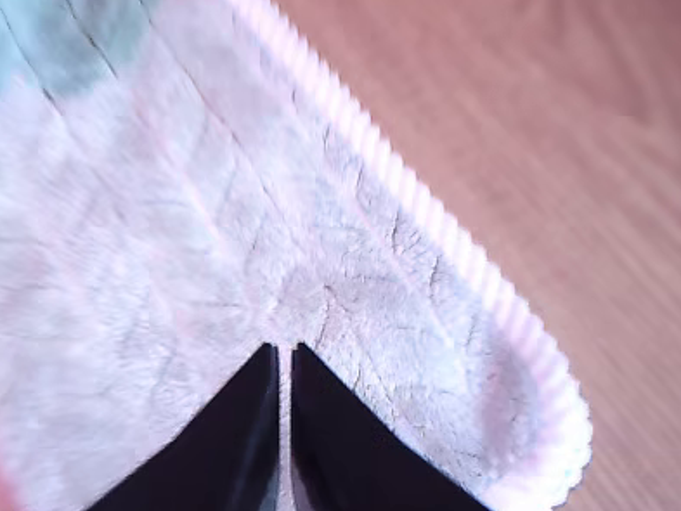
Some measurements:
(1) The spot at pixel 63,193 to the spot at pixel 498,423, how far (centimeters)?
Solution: 14.3 centimeters.
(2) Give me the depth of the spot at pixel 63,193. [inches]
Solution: 9.2 inches.
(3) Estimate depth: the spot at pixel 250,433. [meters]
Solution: 0.098 meters.
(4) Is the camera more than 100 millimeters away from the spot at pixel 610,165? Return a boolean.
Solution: True
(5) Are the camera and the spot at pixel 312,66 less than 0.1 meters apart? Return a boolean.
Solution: False
